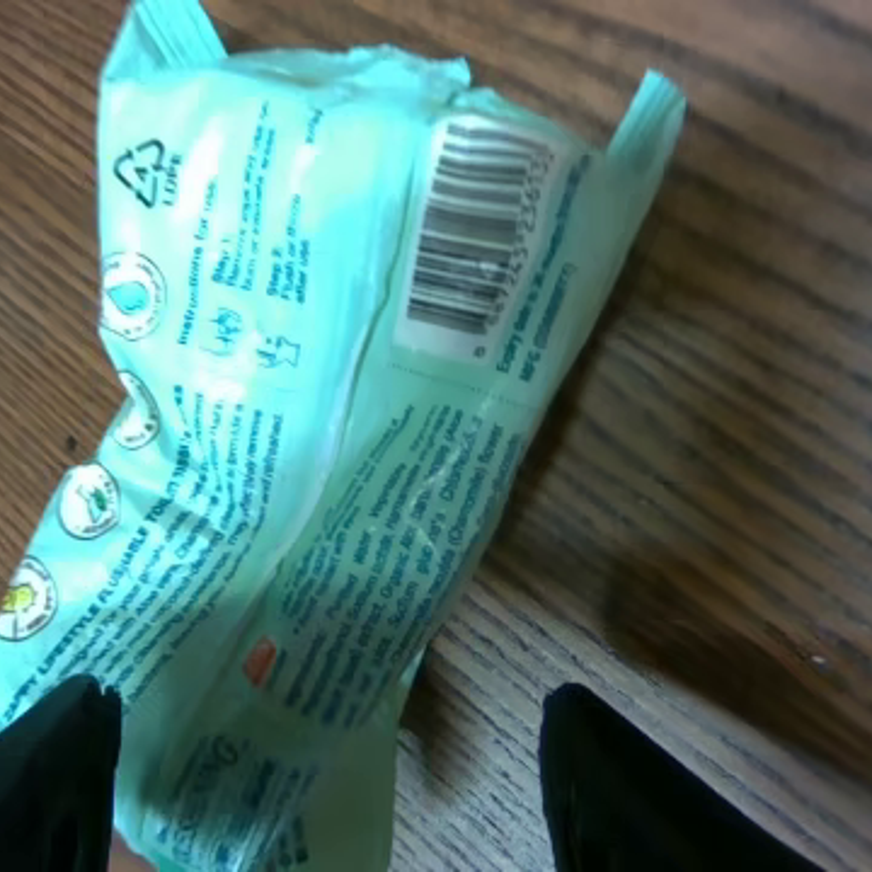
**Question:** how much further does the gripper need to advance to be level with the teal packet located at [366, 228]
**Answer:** Approximately 1.1 in.

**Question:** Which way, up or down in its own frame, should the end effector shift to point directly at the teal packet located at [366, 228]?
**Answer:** Up.

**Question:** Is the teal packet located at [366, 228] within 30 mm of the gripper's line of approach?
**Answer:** No.

